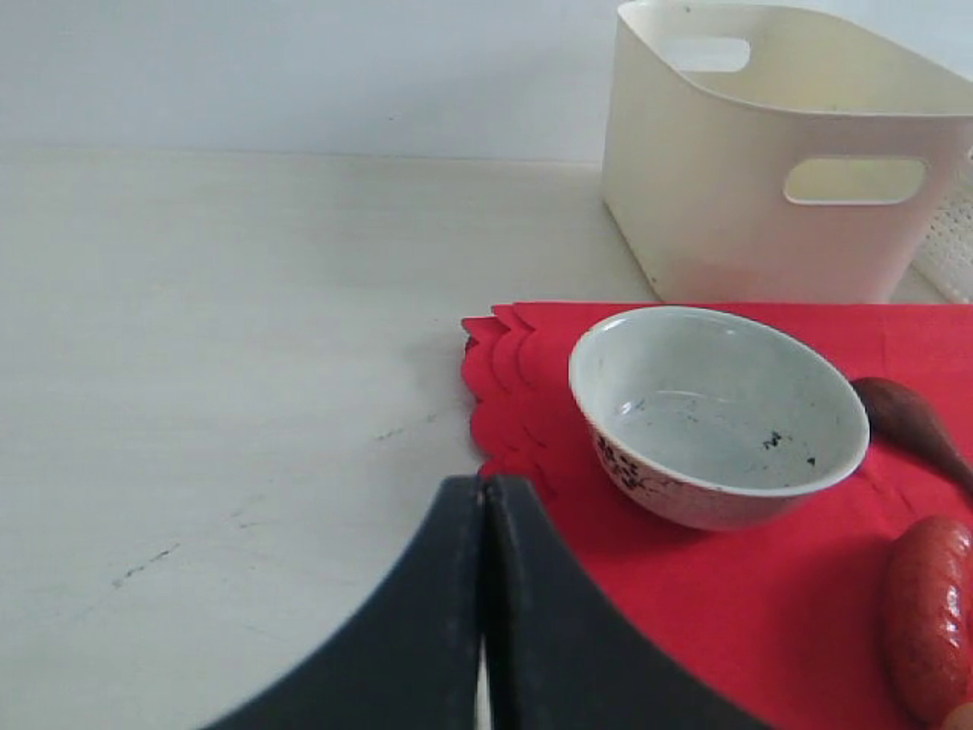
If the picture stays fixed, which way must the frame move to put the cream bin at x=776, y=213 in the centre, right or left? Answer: right
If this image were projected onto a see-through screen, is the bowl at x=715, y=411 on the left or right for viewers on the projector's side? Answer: right
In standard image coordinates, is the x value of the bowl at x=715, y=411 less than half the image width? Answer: no
